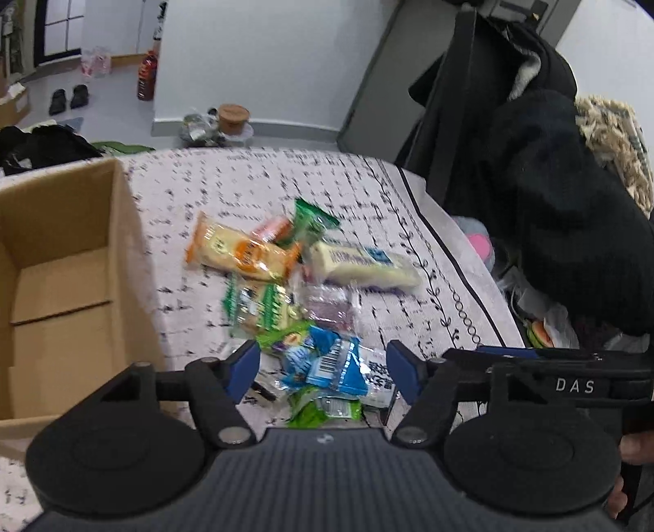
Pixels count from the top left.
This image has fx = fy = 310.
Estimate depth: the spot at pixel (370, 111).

around 121.3 cm

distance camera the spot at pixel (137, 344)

around 14.1 cm

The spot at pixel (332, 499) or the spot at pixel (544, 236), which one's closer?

the spot at pixel (332, 499)

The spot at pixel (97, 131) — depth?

around 100.6 cm

